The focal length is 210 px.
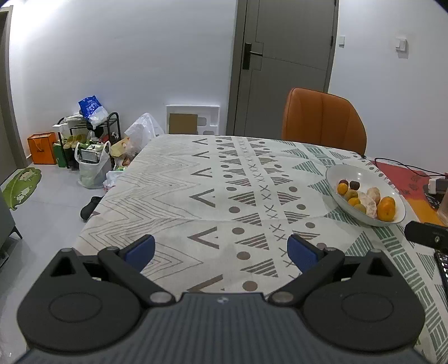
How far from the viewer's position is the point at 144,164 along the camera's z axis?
435 millimetres

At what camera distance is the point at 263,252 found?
0.894ft

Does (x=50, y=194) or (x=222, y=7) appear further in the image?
(x=50, y=194)

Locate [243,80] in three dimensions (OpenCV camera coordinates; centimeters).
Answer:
(17.6, -87.6, 154.6)

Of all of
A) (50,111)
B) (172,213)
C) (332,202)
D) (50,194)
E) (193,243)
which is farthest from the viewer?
(50,111)

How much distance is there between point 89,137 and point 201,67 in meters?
1.142

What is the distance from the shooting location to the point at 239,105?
166.6 cm

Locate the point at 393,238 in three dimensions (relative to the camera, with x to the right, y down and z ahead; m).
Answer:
(0.333, 0.101, 0.294)

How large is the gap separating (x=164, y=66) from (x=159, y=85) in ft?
0.540

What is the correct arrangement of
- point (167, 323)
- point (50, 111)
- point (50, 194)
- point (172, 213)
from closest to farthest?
point (167, 323), point (172, 213), point (50, 194), point (50, 111)

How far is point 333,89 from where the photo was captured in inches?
58.17

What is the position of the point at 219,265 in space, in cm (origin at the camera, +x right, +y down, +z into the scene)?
(-0.4, 9.9, 24.9)

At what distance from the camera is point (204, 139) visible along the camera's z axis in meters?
0.572

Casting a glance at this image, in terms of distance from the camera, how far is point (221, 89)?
159.2 centimetres

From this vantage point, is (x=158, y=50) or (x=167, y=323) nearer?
(x=167, y=323)

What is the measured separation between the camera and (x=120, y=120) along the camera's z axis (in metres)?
1.673

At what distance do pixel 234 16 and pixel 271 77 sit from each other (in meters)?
0.600

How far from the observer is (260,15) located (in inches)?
48.01

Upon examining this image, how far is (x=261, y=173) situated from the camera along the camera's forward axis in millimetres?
438

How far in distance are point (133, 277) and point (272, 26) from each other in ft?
6.066

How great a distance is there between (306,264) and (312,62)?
188.0 cm

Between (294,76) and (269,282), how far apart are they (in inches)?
68.96

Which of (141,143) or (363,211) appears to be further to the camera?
(141,143)
